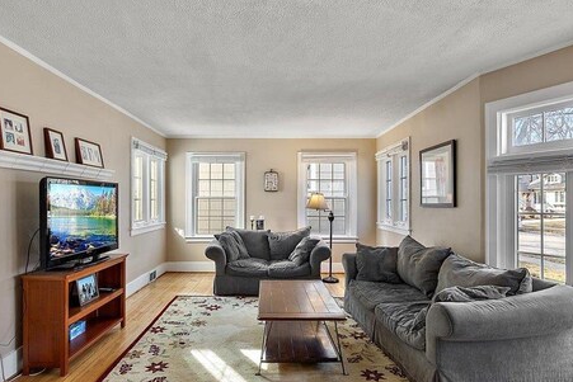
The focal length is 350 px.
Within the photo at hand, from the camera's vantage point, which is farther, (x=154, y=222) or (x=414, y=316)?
(x=154, y=222)

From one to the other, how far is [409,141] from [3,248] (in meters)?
4.58

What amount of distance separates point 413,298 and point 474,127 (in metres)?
1.71

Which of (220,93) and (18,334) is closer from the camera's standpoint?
(18,334)

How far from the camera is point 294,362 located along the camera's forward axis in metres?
2.60

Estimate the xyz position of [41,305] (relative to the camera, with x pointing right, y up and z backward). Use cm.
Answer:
(-181, -85, -248)

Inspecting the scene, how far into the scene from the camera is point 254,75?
10.9 ft

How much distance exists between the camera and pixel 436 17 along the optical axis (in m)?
2.32

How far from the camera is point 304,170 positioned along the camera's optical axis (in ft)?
20.9

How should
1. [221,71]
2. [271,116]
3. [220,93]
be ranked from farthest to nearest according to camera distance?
[271,116] → [220,93] → [221,71]

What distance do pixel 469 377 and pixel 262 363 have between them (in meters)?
1.41

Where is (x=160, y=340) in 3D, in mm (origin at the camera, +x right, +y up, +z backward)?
(-1162, -1381, -3116)

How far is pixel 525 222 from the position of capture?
3.04 m

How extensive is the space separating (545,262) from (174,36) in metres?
3.37

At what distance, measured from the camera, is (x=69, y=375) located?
2491 mm

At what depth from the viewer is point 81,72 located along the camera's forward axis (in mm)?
3217

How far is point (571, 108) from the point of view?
2804mm

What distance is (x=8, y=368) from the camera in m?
2.41

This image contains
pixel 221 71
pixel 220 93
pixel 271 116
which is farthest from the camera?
pixel 271 116

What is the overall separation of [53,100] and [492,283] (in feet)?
12.7

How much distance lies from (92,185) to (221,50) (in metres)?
1.67

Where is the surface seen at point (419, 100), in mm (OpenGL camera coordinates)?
(1556, 1051, -4222)
